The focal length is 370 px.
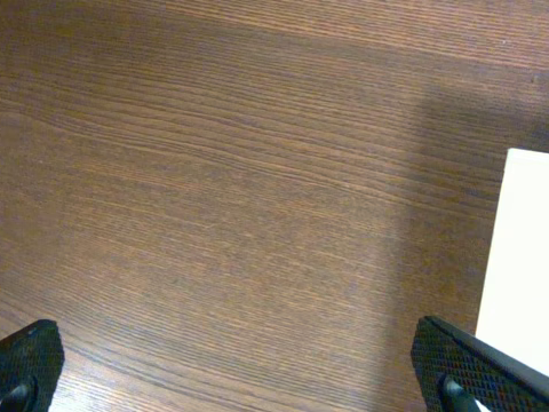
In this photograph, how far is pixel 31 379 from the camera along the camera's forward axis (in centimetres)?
7.7

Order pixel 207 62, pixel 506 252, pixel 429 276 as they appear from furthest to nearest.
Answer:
1. pixel 207 62
2. pixel 429 276
3. pixel 506 252

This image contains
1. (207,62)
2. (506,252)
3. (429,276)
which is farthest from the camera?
(207,62)

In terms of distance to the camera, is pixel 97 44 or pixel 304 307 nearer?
pixel 304 307

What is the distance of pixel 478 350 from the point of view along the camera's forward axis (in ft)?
0.252

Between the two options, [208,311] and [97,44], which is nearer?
[208,311]

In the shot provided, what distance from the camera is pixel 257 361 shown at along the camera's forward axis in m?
0.254

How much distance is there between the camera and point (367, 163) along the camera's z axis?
0.261 m

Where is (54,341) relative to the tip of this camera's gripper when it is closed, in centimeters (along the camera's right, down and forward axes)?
(-4.5, 0.0, -0.7)

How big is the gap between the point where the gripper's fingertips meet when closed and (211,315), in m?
0.174

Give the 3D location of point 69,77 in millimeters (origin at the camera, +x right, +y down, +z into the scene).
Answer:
(-164, -103, 281)

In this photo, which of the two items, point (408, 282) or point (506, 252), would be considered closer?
point (506, 252)

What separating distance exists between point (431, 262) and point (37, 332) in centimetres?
23.3

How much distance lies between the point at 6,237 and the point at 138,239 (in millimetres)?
112

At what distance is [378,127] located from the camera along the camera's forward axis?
26.3 cm

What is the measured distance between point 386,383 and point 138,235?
198 mm

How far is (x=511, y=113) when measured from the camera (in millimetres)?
258

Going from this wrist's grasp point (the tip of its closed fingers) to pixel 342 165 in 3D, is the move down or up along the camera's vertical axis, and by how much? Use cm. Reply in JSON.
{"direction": "up", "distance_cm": 6.2}

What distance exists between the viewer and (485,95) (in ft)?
0.853

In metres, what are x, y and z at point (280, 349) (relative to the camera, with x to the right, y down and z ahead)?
(0.004, 0.098, 0.254)

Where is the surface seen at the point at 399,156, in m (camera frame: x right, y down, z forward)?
(0.084, -0.034, 0.260)

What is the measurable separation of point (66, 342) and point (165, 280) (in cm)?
9.0

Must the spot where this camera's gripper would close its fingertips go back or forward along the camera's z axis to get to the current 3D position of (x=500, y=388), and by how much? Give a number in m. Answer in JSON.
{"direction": "back", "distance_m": 0.026}

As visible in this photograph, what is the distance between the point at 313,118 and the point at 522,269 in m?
0.153

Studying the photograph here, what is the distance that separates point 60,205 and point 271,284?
173mm

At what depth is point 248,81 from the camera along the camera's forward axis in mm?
271

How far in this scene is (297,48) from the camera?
0.890 ft
